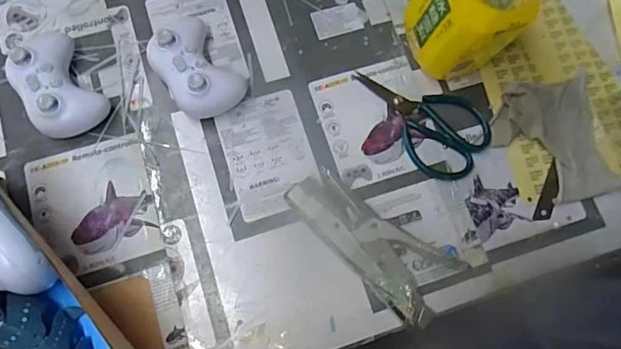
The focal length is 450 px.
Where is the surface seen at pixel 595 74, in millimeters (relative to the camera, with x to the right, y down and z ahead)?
(328, -115, 512)

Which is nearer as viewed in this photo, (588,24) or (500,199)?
(500,199)

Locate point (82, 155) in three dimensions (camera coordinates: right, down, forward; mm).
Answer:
(-239, -20, 468)

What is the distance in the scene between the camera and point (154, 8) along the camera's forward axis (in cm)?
51.2

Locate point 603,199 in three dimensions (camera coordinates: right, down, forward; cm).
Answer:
(31.7, 2.7, 48.2)

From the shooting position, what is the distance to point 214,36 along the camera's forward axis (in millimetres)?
507

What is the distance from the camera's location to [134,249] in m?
0.448

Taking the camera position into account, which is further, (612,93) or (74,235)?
(612,93)

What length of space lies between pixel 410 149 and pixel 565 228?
178 mm

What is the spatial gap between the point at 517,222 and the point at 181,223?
13.72 inches

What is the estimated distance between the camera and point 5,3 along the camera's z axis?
51.8 cm

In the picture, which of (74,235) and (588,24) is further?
(588,24)

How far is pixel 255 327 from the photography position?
0.430 metres

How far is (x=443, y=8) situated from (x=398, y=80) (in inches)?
4.31

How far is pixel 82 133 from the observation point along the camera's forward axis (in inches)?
18.37

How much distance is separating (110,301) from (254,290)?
14.0 centimetres

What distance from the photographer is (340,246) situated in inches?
16.64

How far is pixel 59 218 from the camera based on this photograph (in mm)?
453

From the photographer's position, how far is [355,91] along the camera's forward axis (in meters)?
0.498

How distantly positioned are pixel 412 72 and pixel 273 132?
0.172m

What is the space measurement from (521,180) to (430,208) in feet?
0.355
